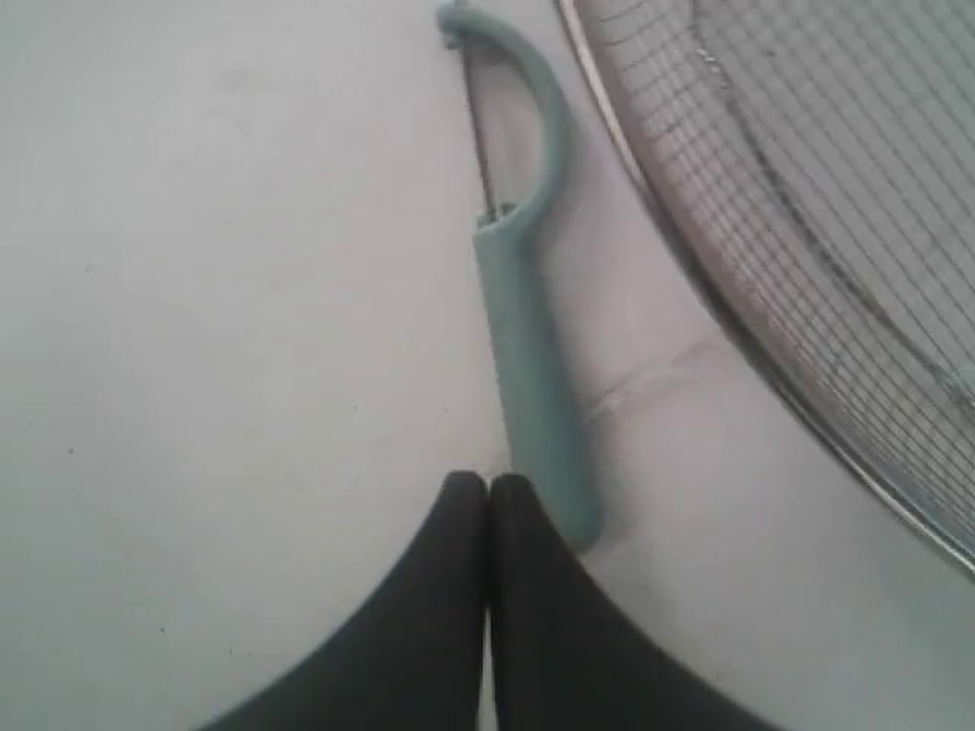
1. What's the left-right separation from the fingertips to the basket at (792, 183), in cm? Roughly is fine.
Right 9 centimeters
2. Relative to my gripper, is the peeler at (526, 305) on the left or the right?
Right
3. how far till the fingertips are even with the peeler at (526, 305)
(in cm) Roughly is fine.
10 centimeters
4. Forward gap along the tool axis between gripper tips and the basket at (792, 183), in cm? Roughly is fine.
12 centimeters
